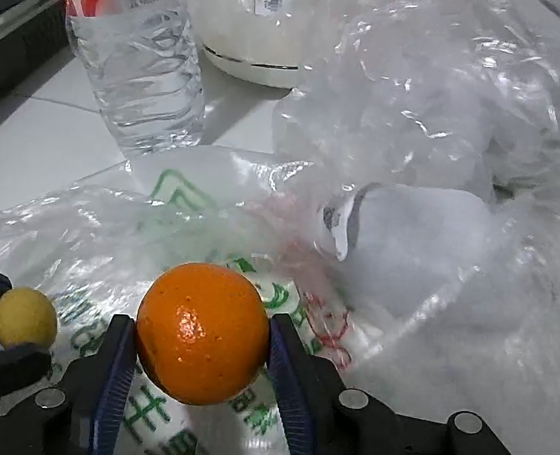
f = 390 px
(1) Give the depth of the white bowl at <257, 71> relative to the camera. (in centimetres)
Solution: 27.1cm
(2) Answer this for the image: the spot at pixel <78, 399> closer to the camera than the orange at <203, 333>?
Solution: Yes
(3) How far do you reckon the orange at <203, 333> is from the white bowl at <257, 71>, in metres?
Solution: 0.221m
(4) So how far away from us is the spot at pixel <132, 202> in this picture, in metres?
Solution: 0.186m
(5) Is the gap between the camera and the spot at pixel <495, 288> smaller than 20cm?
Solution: Yes
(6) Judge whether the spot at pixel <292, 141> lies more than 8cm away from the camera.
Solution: Yes
